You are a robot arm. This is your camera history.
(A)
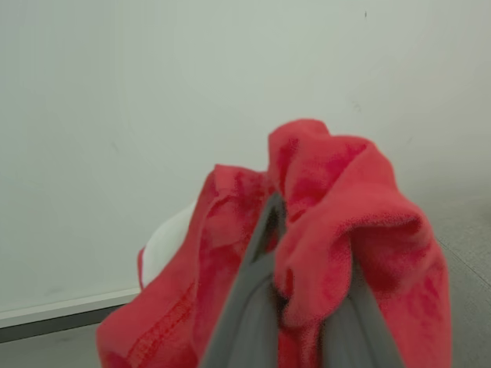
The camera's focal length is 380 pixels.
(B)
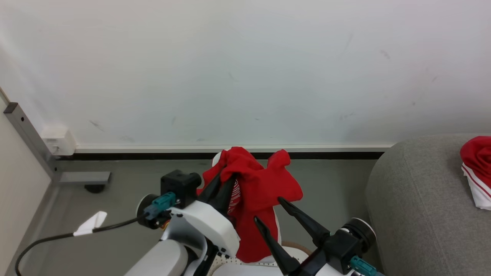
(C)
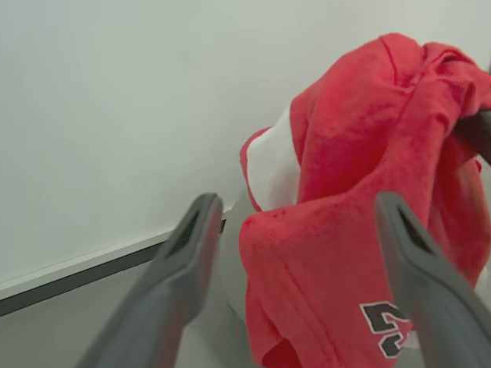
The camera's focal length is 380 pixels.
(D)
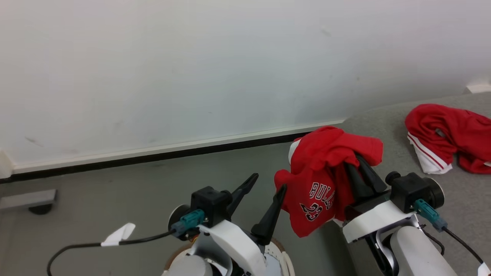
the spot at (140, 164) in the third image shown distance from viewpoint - 729 millimeters
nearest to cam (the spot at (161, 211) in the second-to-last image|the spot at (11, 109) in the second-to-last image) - the spot at (11, 109) in the second-to-last image
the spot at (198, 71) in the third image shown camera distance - 699 millimeters
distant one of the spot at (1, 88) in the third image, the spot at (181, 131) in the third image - the spot at (181, 131) in the third image
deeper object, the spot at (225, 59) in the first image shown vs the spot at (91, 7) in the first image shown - the spot at (225, 59) in the first image shown
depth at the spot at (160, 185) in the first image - 684 millimeters
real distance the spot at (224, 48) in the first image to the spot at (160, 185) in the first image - 257 millimeters
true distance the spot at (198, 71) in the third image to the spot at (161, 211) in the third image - 298 millimeters
